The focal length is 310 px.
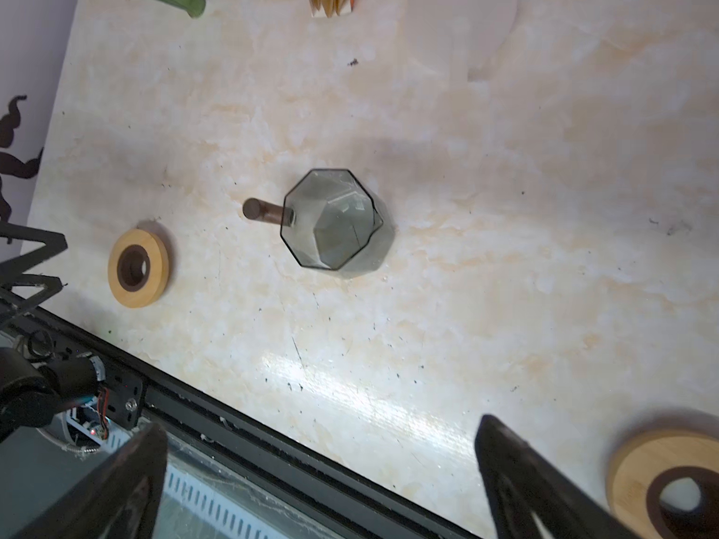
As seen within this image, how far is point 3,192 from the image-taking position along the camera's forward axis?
1.592 feet

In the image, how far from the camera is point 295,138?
1.216 feet

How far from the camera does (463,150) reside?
329mm

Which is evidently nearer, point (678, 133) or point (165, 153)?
point (678, 133)

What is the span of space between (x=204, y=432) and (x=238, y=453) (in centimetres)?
5.4

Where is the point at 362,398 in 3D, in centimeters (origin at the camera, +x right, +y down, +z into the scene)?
(0.0, 12.9, 34.5)

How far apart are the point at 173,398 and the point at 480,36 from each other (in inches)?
21.16

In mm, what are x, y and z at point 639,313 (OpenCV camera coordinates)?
(231, 33, 297)

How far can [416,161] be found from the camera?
339mm

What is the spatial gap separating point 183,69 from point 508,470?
0.540 m

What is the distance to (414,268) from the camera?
0.337 meters

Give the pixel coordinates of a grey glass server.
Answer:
(336, 222)

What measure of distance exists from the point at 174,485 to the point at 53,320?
323mm

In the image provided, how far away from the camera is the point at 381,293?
343 mm

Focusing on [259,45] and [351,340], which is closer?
[351,340]

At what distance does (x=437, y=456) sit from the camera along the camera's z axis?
0.327 metres

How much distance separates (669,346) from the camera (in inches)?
11.49

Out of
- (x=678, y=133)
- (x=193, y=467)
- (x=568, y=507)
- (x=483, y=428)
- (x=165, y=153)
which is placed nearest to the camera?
(x=568, y=507)
